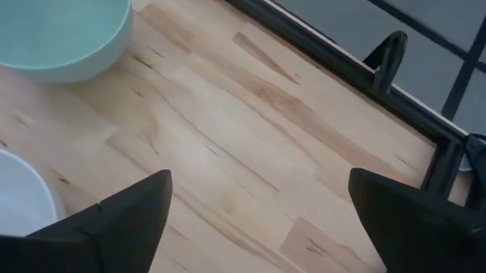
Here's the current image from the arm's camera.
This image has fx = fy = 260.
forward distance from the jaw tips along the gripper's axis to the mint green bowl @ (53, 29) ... 23.7 centimeters
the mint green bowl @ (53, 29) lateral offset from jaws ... left: 22.9 centimeters
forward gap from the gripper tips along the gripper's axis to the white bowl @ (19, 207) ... 11.3 centimeters
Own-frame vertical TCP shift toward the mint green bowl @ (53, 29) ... up
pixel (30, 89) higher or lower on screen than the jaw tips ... higher
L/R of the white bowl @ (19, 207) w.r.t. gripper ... left
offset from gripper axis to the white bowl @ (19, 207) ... left: 21.9 centimeters / down: 9.9 centimeters
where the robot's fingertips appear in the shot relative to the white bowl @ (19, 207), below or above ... above
